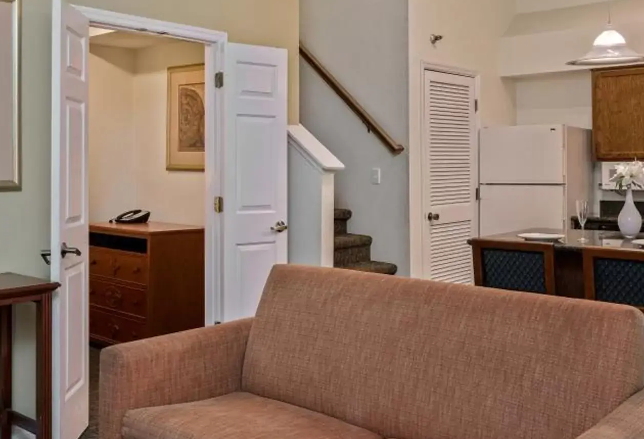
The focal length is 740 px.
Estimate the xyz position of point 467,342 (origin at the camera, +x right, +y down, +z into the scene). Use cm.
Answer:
(48, 39, 242)

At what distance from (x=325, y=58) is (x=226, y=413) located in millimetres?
4068

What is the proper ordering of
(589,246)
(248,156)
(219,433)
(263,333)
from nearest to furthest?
(219,433) < (263,333) < (589,246) < (248,156)

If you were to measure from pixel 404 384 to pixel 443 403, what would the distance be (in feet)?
0.54

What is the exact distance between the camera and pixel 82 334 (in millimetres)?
3740

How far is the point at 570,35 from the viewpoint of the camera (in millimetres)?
6330

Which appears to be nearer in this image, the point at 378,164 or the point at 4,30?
the point at 4,30

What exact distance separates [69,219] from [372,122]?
111 inches

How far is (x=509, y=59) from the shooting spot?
667cm

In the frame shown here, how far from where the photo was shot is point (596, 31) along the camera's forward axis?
6251 mm

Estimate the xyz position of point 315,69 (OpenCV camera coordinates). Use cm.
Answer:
(-6, -128, 615)

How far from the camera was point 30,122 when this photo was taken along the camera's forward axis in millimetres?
3601

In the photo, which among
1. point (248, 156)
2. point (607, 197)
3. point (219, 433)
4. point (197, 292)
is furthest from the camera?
point (607, 197)

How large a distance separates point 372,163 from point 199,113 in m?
1.42

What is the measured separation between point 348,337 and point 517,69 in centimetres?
462

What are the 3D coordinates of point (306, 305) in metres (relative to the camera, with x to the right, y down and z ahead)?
(-0.06, 0.33, 2.92)

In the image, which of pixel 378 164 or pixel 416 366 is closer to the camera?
pixel 416 366

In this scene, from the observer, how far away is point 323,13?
614 centimetres

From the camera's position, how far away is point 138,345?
9.12ft

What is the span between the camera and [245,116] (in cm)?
457

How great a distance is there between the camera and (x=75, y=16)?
3559 millimetres

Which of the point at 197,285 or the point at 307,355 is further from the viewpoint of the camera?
the point at 197,285

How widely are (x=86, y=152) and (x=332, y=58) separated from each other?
2.85 metres
